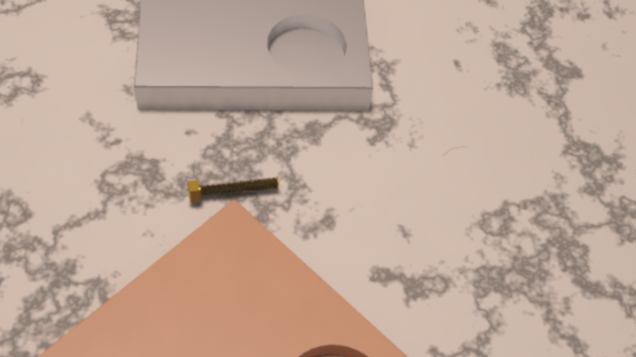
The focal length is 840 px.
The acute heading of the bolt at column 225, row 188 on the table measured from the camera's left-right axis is 10°.
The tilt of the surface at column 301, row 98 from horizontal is 90°.
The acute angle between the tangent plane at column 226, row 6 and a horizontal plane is 0°.
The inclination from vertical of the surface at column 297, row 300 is 90°.
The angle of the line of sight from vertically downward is 33°.
